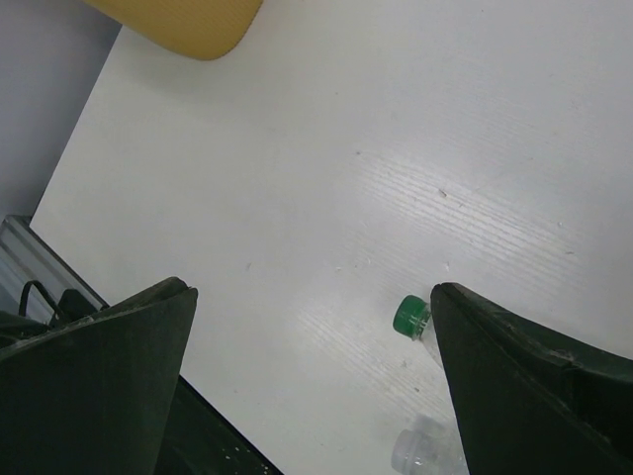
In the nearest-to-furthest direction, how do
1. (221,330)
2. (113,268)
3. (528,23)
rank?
(528,23) → (221,330) → (113,268)

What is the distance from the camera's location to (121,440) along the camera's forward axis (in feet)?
0.32

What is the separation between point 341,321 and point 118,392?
0.31 metres

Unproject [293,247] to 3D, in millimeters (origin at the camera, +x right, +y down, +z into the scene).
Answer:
(-23, 10, 429)

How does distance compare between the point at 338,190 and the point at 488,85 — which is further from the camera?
the point at 338,190

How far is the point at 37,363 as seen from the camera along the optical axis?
73mm

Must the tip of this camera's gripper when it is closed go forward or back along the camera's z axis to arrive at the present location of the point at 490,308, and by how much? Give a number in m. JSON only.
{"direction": "back", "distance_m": 0.038}

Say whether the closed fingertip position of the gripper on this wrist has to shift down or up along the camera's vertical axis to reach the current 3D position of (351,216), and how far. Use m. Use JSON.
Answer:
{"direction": "up", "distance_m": 0.038}

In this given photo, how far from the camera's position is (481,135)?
363 millimetres

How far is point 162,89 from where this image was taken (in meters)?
0.54

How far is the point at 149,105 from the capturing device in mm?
541

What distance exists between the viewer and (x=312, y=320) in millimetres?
410

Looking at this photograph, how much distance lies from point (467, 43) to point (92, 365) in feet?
1.30

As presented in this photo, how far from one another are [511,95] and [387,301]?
0.673ft

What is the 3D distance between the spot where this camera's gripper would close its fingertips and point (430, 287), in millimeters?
241

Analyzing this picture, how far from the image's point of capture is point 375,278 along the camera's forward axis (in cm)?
38.9

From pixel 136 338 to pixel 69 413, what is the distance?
0.093ft

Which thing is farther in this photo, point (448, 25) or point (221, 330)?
point (221, 330)

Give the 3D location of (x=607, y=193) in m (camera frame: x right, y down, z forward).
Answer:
(0.220, -0.033, 0.318)

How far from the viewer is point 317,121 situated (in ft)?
1.42

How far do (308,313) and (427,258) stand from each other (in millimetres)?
126

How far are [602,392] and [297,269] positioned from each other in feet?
1.21

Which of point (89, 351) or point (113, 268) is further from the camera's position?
point (113, 268)

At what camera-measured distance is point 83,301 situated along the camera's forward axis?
541 mm

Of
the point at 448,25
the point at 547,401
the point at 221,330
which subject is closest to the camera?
the point at 547,401

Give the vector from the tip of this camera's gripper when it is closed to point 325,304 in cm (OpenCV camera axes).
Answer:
(1.1, 4.6, 25.7)

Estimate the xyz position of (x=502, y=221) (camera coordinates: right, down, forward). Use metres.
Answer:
(0.153, -0.013, 0.348)
